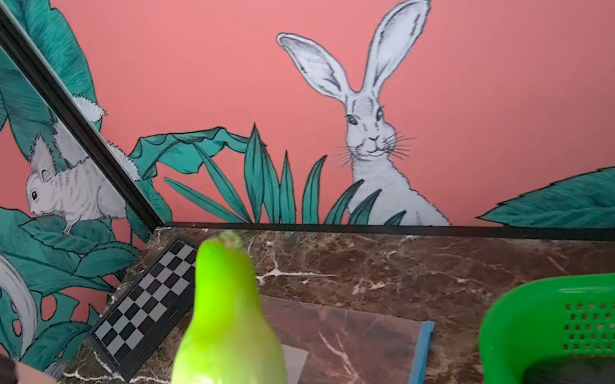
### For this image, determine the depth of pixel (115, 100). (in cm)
63.4 cm

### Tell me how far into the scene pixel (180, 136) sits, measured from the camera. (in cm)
64.2 cm

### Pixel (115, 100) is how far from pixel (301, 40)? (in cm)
36.3 cm

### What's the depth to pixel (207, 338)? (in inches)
3.0 in

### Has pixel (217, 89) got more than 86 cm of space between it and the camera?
No

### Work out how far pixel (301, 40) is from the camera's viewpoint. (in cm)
48.5 cm

